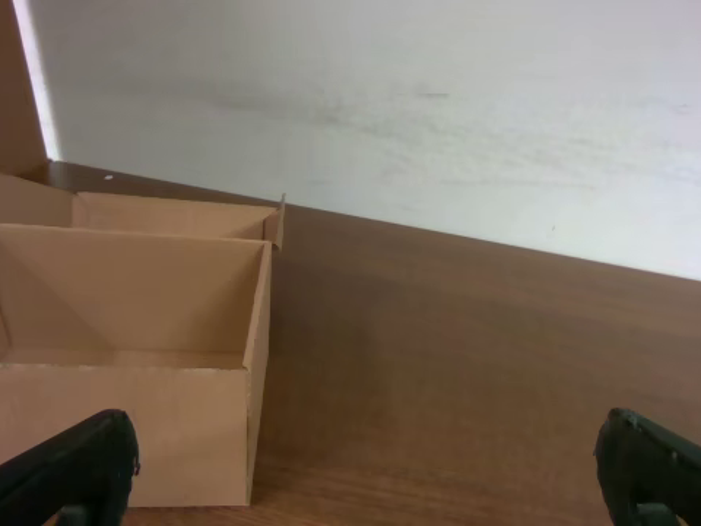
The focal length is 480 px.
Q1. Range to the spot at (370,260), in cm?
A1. 54 cm

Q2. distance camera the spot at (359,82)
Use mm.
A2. 568 mm

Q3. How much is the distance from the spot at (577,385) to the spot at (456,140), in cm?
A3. 32 cm

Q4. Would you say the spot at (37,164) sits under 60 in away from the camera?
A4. yes

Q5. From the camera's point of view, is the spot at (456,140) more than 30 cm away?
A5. yes

